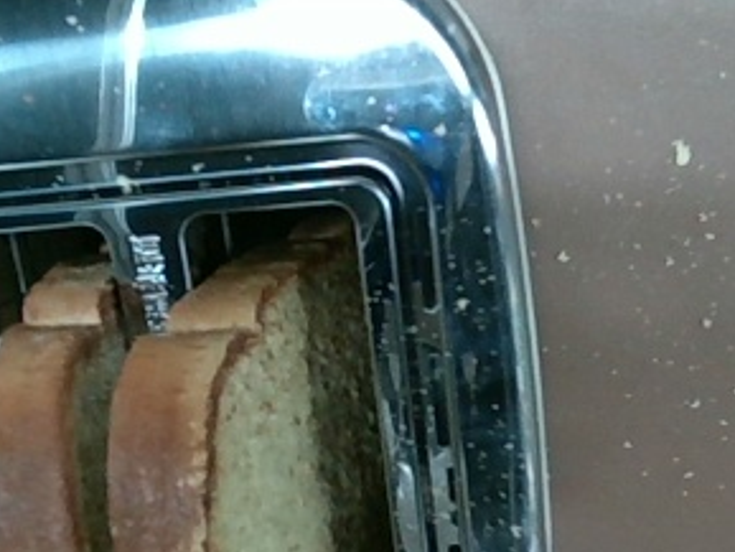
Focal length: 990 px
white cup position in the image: Not found
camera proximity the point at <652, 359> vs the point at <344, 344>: The point at <344, 344>
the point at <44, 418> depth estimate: 0.18 meters
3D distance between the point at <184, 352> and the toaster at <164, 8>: 0.07 meters
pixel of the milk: Can't see any milk
